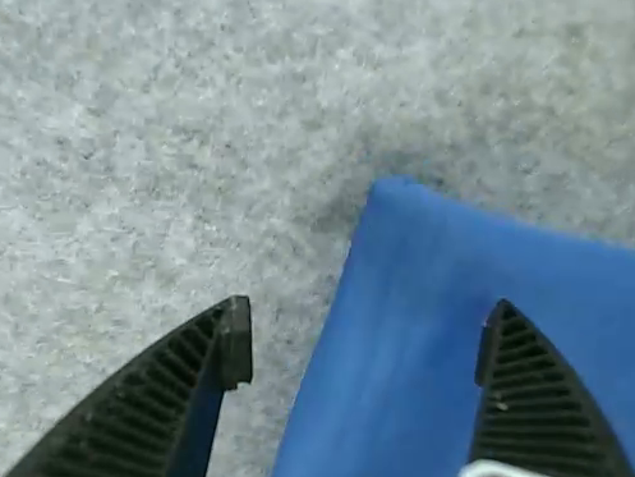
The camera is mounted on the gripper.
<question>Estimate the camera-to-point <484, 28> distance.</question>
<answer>12.7 cm</answer>
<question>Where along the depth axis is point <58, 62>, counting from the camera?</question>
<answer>12.6 cm</answer>
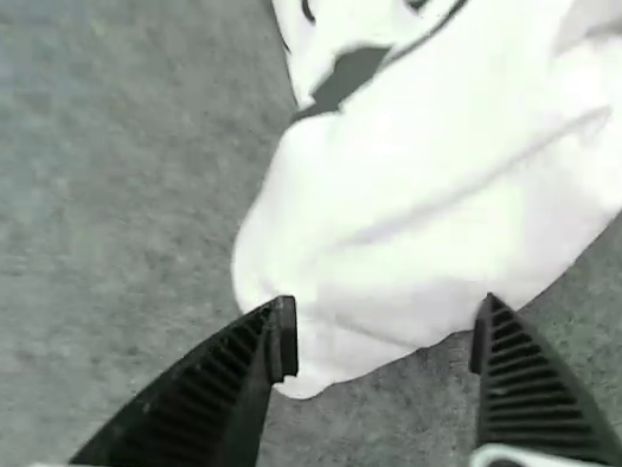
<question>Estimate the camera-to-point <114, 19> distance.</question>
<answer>17.7 cm</answer>
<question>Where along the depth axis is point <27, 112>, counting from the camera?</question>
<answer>18.2 cm</answer>
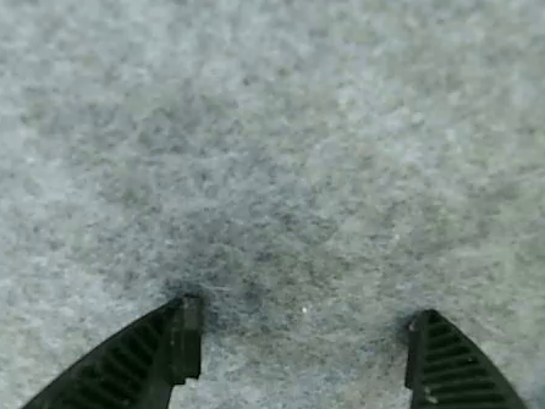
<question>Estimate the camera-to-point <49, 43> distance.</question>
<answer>10.8 cm</answer>
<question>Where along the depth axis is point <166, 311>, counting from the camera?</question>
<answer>11.5 cm</answer>
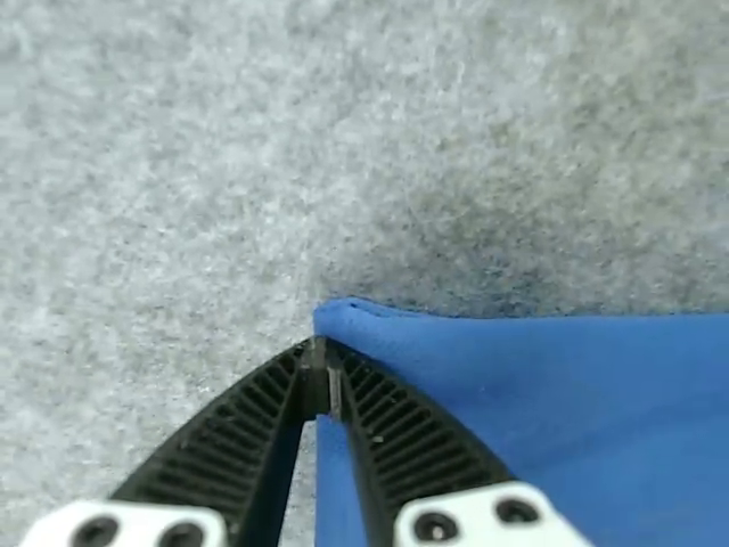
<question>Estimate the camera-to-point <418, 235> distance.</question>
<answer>11.4 cm</answer>
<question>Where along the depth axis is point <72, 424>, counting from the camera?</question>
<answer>13.9 cm</answer>
